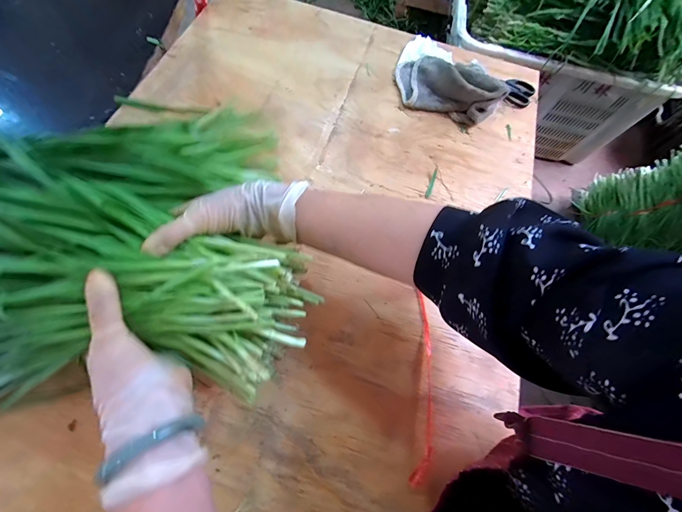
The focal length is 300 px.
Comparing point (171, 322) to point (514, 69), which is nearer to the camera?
point (171, 322)

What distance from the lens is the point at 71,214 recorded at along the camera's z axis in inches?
10.27

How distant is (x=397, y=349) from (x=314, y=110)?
36.9cm

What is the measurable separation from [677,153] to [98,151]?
4.003 feet

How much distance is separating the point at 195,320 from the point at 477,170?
422mm

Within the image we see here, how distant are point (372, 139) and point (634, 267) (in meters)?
0.359

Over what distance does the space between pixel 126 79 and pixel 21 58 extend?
16.6 centimetres

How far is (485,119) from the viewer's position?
0.482m

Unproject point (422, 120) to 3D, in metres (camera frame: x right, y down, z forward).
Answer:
(0.130, -0.216, 0.488)

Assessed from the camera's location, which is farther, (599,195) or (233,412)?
(599,195)

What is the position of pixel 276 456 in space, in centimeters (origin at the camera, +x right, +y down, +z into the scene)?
(-6.3, 19.4, 29.4)

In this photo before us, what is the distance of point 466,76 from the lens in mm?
464

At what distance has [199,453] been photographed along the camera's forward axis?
0.219m

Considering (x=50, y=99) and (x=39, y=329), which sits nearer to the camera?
(x=39, y=329)

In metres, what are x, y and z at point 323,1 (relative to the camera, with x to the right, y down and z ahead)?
(-0.086, -1.223, 1.466)

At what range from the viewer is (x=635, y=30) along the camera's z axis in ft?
2.514

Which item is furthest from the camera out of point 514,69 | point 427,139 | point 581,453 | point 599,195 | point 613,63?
point 599,195

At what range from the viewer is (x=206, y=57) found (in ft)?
1.621

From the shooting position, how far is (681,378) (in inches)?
5.46

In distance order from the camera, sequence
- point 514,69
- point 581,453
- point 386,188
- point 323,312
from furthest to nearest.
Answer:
point 514,69, point 386,188, point 323,312, point 581,453

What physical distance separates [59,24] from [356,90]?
538mm

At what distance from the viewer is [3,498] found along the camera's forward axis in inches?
10.42

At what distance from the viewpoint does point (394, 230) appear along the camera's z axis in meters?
0.257
